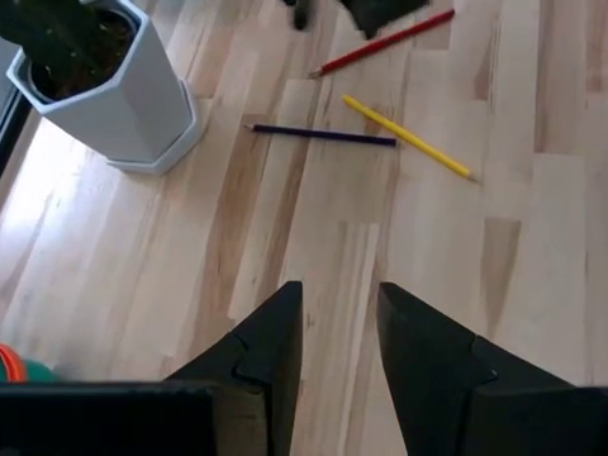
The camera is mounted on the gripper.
Q: Let me know the depth of the surface at (114, 80). Use mm. Leave out the unit.
A: 353
Q: which of the surface at (38, 243) and the surface at (565, 145) does the camera see from farther away
A: surface at (38, 243)
Q: Depth reading at the surface at (132, 209) in mm? Leave out the unit.
A: 476
Q: How far from the camera would you say the surface at (370, 337) is in mm? Leave out the unit.
A: 370
Q: Does the camera see the surface at (147, 329) from a shorter distance than the surface at (459, 418)?
A: no
Q: What distance separates the surface at (370, 337) from the surface at (147, 329) in mm? Leave out the unit.
A: 228
